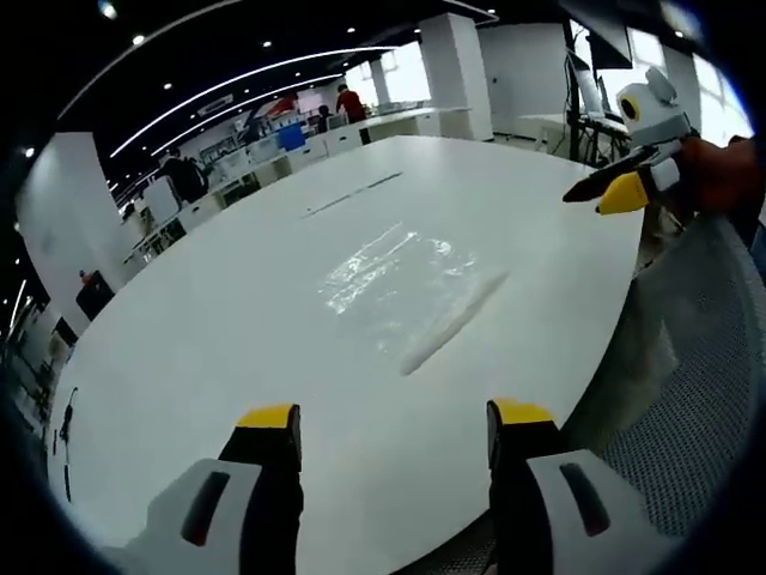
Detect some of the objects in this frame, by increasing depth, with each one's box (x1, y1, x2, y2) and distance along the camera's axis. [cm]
white desk: [51, 138, 642, 575], 30.0 cm
white desk: [518, 114, 628, 153], 159.6 cm
blue box: [278, 122, 306, 151], 199.0 cm

